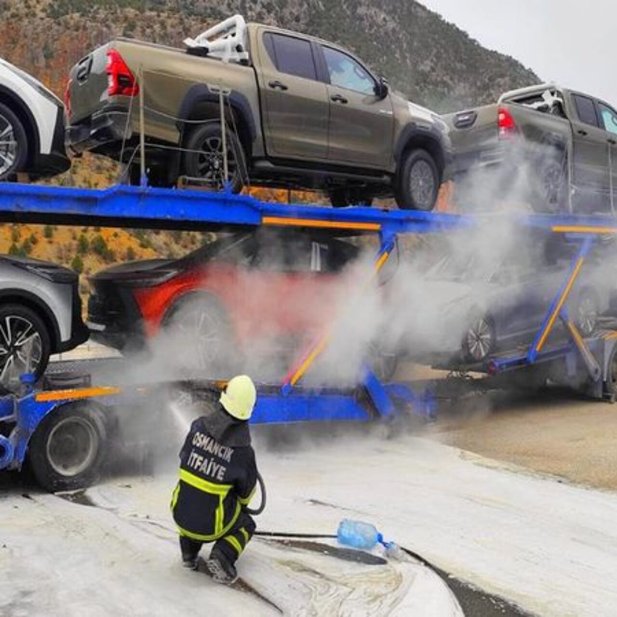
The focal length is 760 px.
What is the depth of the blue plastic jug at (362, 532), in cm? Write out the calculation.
Endpoints: (336, 531), (382, 539)
True size ≈ 27.4 cm
Apparent size = √((382 − 336)² + (539 − 531)²) = 47 px
Distance = focal length × true size / apparent size = 760 × 27.4 / 47 = 443.1 cm
